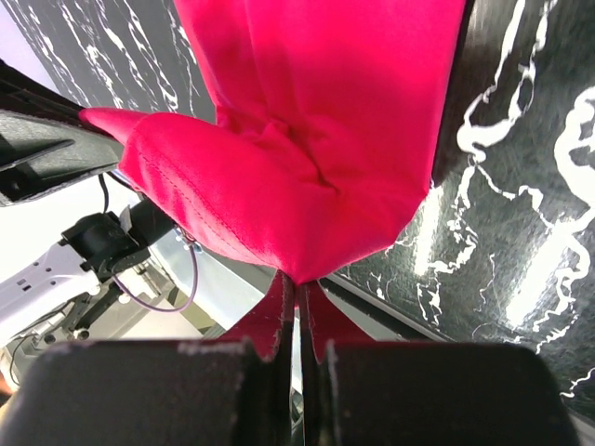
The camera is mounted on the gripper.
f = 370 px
### Is the point at (87, 330) less than 3000mm away from where the picture was taken?
Yes.

### Which is at a greater distance from the camera, the point at (553, 293) or the point at (117, 19)?
The point at (117, 19).

### Tell me how far it is between the point at (117, 19) and the point at (92, 221). Answer in millimetres. Roughly is fine.
278mm.

### Camera distance of the point at (111, 98) (millimetres)? Roughly is fine.
457mm.

### How far from the camera would you say the point at (57, 121) is (millimetres)? Roughly is fine.
196mm.

### Pick the nearer of the point at (405, 329) and the point at (92, 221).
The point at (405, 329).

### How far does the point at (111, 98) sit from the point at (57, 121) (millimetres)? Roughly is fine.
302mm.

